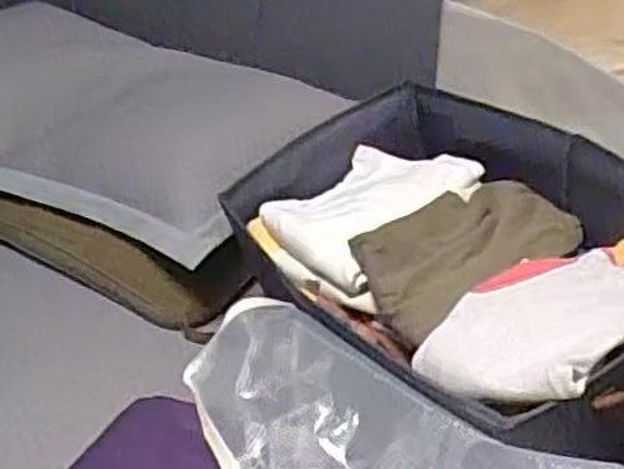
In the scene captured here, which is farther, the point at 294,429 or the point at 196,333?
the point at 196,333

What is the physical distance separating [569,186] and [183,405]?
1.509 ft

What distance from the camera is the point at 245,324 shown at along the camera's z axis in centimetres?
75.1

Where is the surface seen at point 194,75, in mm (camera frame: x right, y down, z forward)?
(-188, -255, 1288)

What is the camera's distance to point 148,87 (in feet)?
4.244

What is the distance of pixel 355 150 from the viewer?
0.985 meters

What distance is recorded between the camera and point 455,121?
0.929m

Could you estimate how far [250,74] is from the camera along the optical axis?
1261 mm

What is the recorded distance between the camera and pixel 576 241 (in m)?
0.829

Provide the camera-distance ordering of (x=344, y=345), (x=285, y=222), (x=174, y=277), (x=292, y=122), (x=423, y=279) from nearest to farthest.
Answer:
(x=344, y=345) < (x=423, y=279) < (x=285, y=222) < (x=174, y=277) < (x=292, y=122)

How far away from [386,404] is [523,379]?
0.117m

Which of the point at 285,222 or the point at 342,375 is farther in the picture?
the point at 285,222

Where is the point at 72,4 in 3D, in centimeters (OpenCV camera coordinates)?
(-41.8, -40.2, 141.6)

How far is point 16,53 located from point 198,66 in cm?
27.9

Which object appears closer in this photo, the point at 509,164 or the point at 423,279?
the point at 423,279

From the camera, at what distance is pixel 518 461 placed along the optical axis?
608 mm

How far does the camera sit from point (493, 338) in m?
0.665

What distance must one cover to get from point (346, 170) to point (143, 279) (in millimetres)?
295

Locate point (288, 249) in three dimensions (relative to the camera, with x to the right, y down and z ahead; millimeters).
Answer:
(-26, 17, 898)

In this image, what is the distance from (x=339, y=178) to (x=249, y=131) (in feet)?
1.230

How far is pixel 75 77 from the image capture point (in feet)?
4.232

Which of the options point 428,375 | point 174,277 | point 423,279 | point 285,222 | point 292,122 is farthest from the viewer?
point 292,122

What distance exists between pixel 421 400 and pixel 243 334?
7.24 inches
